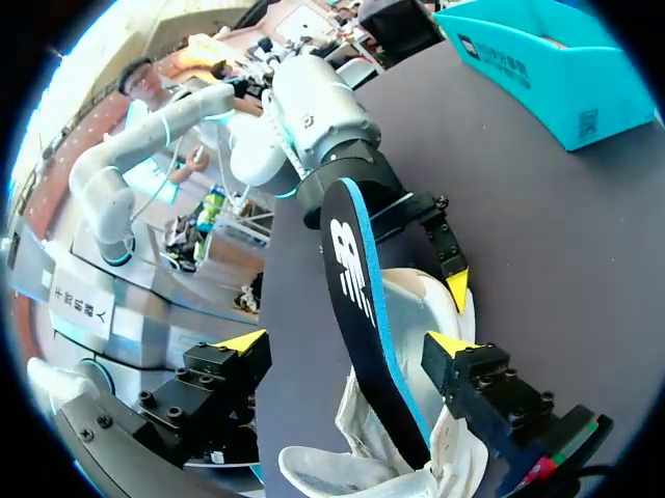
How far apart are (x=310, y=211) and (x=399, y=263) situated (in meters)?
0.154

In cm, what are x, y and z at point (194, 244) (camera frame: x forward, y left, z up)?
(178.0, 149.6, 10.8)

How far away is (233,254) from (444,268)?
2076 millimetres

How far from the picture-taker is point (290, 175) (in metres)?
0.292

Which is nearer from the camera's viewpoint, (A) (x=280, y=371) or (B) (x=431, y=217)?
(B) (x=431, y=217)

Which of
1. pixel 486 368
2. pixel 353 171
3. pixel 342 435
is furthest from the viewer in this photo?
pixel 342 435

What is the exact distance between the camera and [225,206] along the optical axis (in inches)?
70.28

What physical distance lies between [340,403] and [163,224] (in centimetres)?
270.9

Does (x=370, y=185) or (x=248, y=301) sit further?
(x=248, y=301)

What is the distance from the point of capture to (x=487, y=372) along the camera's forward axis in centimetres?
6.2

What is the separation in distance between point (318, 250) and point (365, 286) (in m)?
0.310

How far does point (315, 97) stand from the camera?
0.194 meters

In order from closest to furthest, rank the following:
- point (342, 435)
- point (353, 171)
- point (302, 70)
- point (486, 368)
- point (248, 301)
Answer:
point (486, 368)
point (353, 171)
point (302, 70)
point (342, 435)
point (248, 301)

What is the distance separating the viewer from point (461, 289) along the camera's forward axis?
0.525ft

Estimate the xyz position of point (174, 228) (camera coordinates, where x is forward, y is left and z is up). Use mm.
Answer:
(1833, 1886, 290)

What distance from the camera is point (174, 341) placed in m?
0.472

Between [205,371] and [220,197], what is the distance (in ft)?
7.049

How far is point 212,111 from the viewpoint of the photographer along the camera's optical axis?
1.301 feet

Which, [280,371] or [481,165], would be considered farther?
[280,371]

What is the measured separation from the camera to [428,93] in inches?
13.39

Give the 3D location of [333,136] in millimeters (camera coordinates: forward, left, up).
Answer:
(193, 14, 117)

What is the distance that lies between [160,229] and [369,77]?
2558 mm

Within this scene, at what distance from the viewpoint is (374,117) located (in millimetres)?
440
